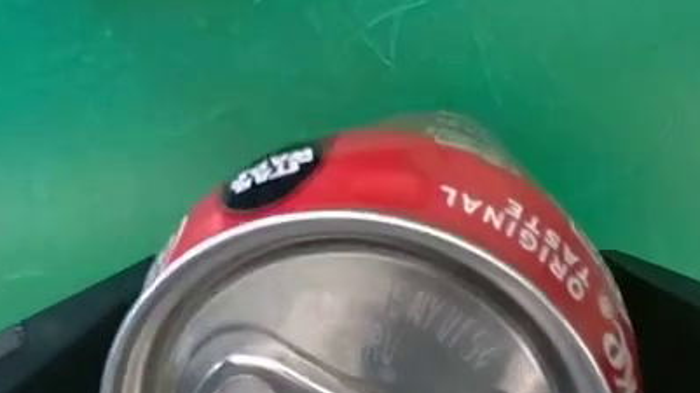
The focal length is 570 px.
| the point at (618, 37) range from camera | 6.2 inches |
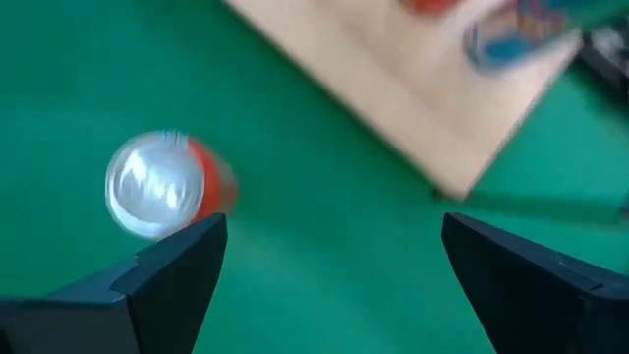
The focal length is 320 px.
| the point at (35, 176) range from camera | 11.3 inches |
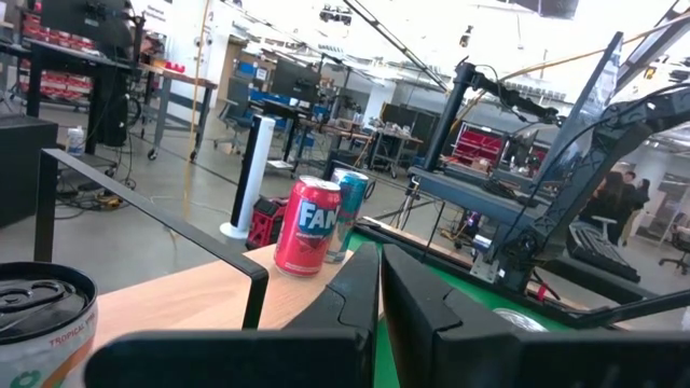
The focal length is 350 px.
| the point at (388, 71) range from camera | 193.8 inches |
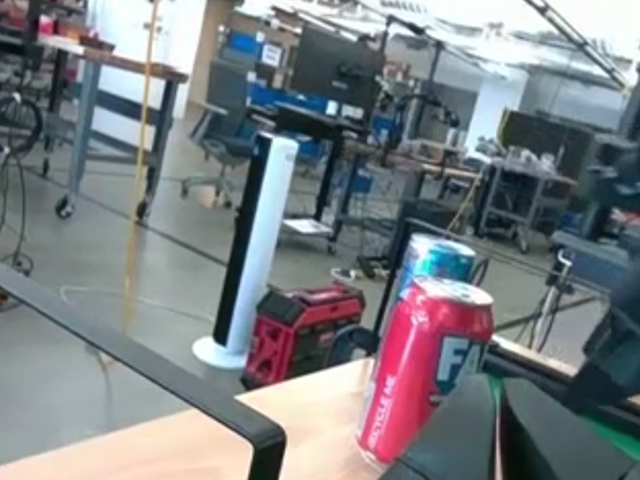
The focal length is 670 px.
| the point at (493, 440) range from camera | 3.1 inches |
